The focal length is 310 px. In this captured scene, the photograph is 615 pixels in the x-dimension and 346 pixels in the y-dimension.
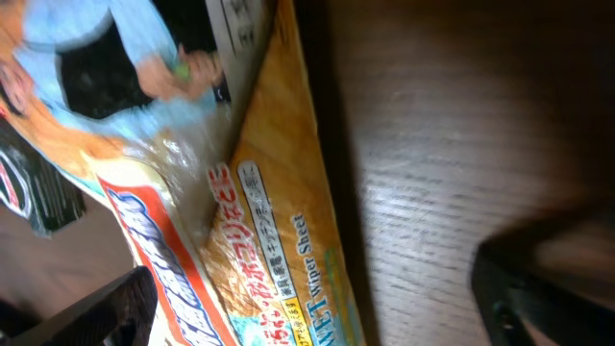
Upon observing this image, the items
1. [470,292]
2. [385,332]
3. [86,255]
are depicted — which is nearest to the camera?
[470,292]

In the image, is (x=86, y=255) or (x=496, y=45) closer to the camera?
(x=496, y=45)

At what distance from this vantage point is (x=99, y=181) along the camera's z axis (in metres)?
0.092

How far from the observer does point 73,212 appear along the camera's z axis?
0.199 m

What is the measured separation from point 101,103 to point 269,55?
0.044 meters

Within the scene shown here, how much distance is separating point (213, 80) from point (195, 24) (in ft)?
0.037

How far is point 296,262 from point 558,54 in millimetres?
78

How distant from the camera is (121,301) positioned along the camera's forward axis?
7.8 cm

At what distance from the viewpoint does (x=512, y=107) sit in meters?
0.073

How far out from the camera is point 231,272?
0.090 metres

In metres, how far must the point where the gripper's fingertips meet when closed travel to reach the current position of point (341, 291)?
0.014

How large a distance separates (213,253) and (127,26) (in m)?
0.060

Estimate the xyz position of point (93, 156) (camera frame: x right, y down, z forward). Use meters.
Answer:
(-0.058, -0.004, 0.086)

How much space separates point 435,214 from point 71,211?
215 mm

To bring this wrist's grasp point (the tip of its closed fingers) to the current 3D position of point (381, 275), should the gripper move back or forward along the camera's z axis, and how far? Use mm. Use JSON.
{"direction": "forward", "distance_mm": 19}

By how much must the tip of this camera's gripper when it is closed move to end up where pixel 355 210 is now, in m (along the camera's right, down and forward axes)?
(0.017, -0.021, 0.011)

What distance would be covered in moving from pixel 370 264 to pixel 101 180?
0.092 meters

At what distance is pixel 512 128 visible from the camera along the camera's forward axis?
7.4cm

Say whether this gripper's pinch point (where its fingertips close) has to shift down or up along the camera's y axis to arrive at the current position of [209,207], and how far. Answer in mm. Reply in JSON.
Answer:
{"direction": "up", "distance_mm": 26}

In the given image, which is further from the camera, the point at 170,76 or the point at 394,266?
the point at 394,266

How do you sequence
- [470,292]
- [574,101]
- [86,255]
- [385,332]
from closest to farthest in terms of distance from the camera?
[574,101] → [470,292] → [385,332] → [86,255]

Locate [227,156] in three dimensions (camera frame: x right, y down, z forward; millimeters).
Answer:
(-18, -4, 74)

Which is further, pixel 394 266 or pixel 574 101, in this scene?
pixel 394 266

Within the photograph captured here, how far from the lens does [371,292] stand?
11.9 cm

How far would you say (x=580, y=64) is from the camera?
0.211 ft

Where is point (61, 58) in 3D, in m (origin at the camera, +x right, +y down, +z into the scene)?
(-0.059, -0.028, 0.075)

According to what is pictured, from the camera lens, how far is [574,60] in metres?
0.064
